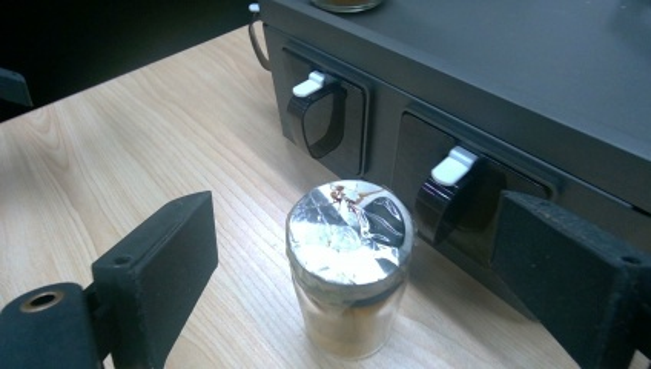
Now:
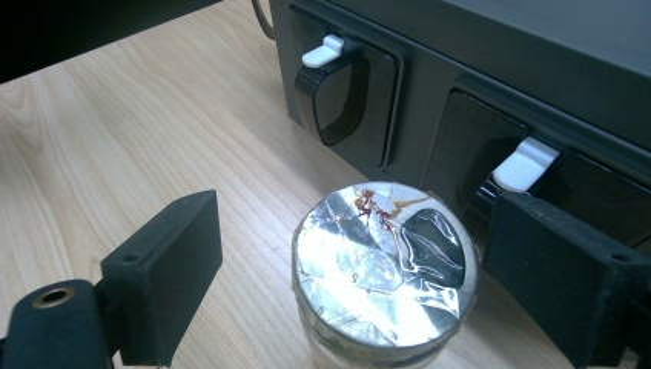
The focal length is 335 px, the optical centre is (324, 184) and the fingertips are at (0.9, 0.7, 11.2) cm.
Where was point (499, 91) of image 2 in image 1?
[437, 114]
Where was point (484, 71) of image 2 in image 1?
[426, 100]
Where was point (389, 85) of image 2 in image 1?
[360, 110]
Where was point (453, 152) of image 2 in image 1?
[410, 160]
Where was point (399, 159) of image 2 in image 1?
[373, 168]
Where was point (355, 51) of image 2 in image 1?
[334, 83]
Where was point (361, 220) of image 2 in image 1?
[334, 206]
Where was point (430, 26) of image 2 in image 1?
[387, 65]
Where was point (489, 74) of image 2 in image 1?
[429, 102]
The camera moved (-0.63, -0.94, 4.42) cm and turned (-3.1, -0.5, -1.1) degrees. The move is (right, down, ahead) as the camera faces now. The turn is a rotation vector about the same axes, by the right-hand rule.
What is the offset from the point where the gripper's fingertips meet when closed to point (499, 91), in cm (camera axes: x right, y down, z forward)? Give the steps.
Same point in image 1: (437, 114)
Lens distortion: small
Corrected for the turn = (437, 114) rotated by (3.1, 0.5, 1.1) degrees = (443, 97)
Disparity in x = 443 - 499 = -56 px
Pixels from centre = 443 - 324 = 119 px
Depth = (focal length · move right - pixels from centre · move ahead) / disparity = (335 · (-0.63) - 119 · 4.42) / (-56) = (-211.05 - 525.98) / (-56) = -737.03 / (-56) = 13.2 cm
Right of the camera = (x - centre x) · depth / focal length = (499 - 324) · 13.2 / 335 = 6.9 cm
Down from the camera = (y - centre y) · depth / focal length = (91 - 184) · 13.2 / 335 = -3.7 cm
From the fingertips = (right, down, depth) - fingertips = (6.9, -3.7, 13.2) - (0.9, 0.7, 11.2) = (6.0, -4.4, 2.0) cm
Between the fingers? no
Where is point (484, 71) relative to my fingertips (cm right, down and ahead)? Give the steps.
Same point in image 1: (426, 100)
Lens distortion: small
Corrected for the turn = (426, 100) rotated by (3.1, 0.5, 1.1) degrees = (433, 82)
Disparity in x = 433 - 484 = -51 px
Pixels from centre = 433 - 324 = 109 px
Depth = (focal length · move right - pixels from centre · move ahead) / disparity = (335 · (-0.63) - 109 · 4.42) / (-51) = (-211.05 - 481.78) / (-51) = -692.83 / (-51) = 13.6 cm
Right of the camera = (x - centre x) · depth / focal length = (484 - 324) · 13.6 / 335 = 6.5 cm
Down from the camera = (y - centre y) · depth / focal length = (71 - 184) · 13.6 / 335 = -4.6 cm
From the fingertips = (right, down, depth) - fingertips = (6.5, -4.6, 13.6) - (0.9, 0.7, 11.2) = (5.6, -5.3, 2.4) cm
Between the fingers? no
